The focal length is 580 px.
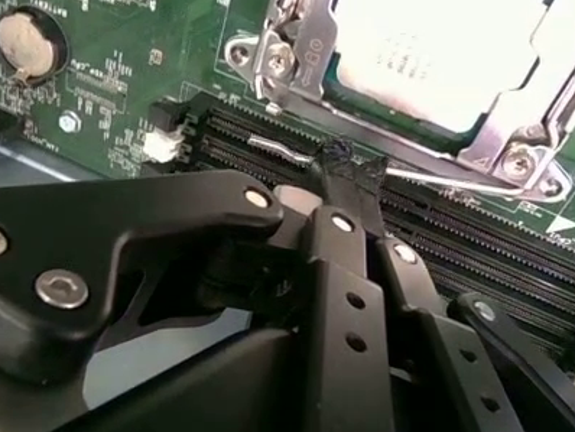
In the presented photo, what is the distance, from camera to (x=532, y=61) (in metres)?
0.134

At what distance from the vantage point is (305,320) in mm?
87

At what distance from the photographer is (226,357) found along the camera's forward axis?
3.13 inches

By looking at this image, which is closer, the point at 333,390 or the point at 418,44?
the point at 333,390

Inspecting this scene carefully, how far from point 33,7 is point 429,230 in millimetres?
138

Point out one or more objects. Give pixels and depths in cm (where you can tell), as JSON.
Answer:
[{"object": "socket", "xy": [343, 81], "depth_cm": 15.0}, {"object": "thin wire lever", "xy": [429, 178]}]

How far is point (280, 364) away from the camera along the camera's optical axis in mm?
83

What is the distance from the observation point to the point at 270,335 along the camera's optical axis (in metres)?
0.088

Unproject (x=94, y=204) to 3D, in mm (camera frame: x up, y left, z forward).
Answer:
(2, 30, 89)

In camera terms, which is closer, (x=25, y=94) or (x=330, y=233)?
(x=330, y=233)

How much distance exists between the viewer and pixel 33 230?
0.078m

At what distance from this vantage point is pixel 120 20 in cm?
17.0

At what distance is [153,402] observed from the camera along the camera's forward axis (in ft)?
0.222

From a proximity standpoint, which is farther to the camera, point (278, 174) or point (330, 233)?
point (278, 174)

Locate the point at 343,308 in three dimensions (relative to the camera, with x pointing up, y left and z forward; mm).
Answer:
(-14, -9, 89)

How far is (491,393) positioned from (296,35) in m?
0.104

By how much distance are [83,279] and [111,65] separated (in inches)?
4.78
